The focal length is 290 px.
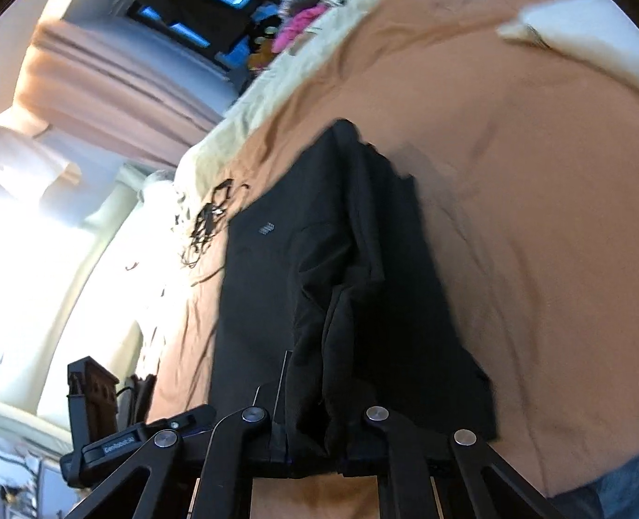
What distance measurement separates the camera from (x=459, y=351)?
14.8cm

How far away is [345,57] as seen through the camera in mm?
640

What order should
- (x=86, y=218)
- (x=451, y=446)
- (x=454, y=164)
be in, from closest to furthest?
1. (x=451, y=446)
2. (x=454, y=164)
3. (x=86, y=218)

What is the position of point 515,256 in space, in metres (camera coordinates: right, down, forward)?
(0.119, -0.005, 0.145)

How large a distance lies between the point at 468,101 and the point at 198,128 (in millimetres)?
1641

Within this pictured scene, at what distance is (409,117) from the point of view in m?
0.33

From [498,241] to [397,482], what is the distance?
16.1 centimetres

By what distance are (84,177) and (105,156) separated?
209mm

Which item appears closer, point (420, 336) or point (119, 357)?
point (420, 336)

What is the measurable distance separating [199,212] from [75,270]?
80.7 cm

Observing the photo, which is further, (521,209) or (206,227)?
(206,227)

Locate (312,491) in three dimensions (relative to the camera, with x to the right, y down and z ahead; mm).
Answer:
(-4, 168, 159)

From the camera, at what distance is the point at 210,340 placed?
0.45 meters

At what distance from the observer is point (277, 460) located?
0.200 feet

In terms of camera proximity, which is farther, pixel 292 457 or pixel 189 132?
pixel 189 132

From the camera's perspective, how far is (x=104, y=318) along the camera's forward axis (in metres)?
1.03

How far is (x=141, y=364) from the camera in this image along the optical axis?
863 millimetres

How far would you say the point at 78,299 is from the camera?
3.338ft

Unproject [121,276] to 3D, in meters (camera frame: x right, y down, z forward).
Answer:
(-0.992, 0.065, 1.195)

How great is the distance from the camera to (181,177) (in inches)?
47.87

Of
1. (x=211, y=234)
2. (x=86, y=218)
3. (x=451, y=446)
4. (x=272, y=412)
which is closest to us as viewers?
(x=451, y=446)

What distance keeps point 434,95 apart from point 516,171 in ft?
0.67

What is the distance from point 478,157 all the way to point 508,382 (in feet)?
0.57
